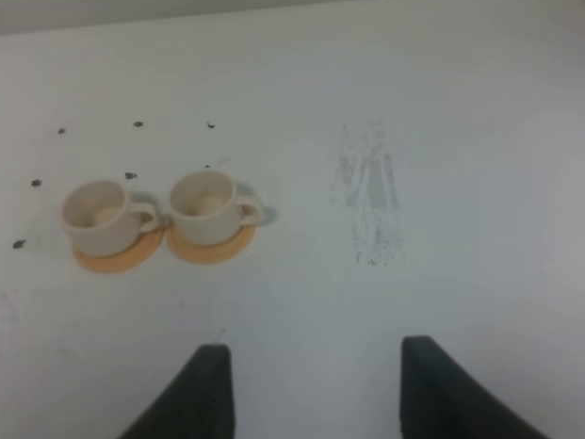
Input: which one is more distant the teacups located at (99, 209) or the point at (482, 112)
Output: point at (482, 112)
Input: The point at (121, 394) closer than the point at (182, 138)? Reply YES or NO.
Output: YES
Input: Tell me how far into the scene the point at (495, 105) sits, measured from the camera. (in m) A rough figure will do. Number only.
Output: 0.38
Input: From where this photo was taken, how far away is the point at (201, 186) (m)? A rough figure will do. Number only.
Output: 0.33
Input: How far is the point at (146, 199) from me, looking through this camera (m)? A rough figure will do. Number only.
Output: 0.36
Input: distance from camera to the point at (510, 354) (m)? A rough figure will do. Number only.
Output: 0.26
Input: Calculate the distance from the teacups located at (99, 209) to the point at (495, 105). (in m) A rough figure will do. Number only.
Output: 0.26
